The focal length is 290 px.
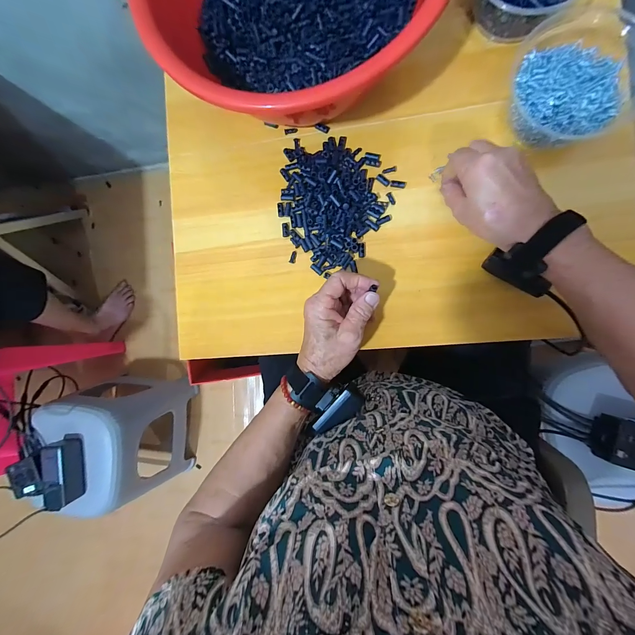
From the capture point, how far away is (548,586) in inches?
6.81

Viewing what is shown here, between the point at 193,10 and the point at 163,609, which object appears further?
the point at 193,10

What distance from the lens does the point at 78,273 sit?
1056 mm

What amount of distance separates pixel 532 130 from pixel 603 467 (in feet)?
1.817

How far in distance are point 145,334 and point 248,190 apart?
0.857 meters

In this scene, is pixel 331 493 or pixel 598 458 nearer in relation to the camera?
pixel 331 493

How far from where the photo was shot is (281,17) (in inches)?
14.71

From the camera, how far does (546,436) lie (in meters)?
0.546

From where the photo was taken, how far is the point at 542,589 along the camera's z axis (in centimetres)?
17.3

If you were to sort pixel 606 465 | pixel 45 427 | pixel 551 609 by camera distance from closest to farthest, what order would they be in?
pixel 551 609, pixel 606 465, pixel 45 427

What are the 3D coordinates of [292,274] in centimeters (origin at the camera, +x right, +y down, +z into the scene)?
(-3.5, -5.8, 39.2)

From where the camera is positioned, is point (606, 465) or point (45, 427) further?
point (45, 427)

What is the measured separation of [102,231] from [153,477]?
0.819 meters

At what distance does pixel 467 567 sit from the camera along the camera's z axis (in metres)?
0.186

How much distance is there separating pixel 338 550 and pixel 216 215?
0.397 m

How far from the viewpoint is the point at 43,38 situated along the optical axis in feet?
1.849

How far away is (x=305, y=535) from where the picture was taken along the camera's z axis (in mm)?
218

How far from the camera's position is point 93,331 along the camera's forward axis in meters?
0.929

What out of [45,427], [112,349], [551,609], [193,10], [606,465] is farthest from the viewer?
[112,349]

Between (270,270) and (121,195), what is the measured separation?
0.970 m

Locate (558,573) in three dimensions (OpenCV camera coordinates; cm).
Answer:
(14.5, 15.5, 17.4)

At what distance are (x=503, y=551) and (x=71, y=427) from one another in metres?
0.856

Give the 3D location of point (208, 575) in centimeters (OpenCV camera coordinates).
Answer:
(-8.8, 20.7, 23.2)
